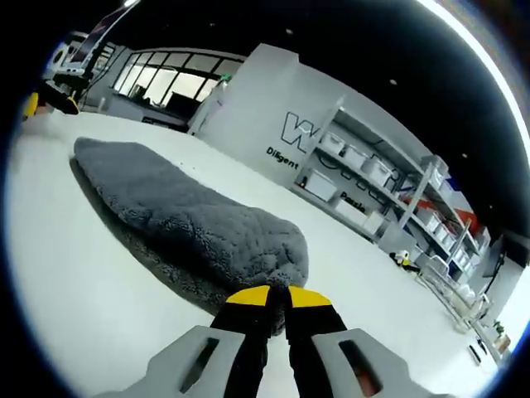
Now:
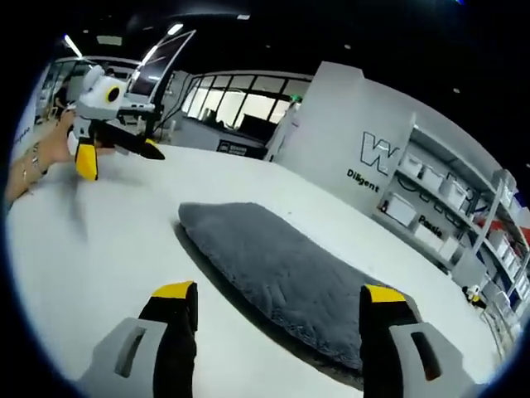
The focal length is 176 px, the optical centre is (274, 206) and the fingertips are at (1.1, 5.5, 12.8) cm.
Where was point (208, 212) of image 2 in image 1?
[94, 145]
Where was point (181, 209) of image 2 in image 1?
[76, 142]
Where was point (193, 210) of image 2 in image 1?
[84, 142]
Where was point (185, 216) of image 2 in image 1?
[77, 147]
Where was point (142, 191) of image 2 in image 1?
[57, 141]
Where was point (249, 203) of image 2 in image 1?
[133, 142]
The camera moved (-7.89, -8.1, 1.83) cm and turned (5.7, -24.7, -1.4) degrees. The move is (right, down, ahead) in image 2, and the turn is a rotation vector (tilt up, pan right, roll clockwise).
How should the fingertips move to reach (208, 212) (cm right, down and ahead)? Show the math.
Same point in image 1: (94, 145)
Lens distortion: too large to triangulate
Depth by eye: about 22.4 cm
Right of the camera: about -8.9 cm
Down from the camera: about 0.8 cm
Offset = (right, down, depth) - fingertips = (-8.9, 0.8, 22.4) - (1.1, 5.5, 12.8) = (-10.0, -4.7, 9.6) cm
Between the fingers? no
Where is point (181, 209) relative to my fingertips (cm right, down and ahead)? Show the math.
Same point in image 1: (76, 142)
Lens distortion: too large to triangulate
Depth by eye: about 20.6 cm
Right of the camera: about -12.1 cm
Down from the camera: about 0.3 cm
Offset = (right, down, depth) - fingertips = (-12.1, 0.3, 20.6) - (1.1, 5.5, 12.8) = (-13.2, -5.2, 7.8) cm
Between the fingers? no
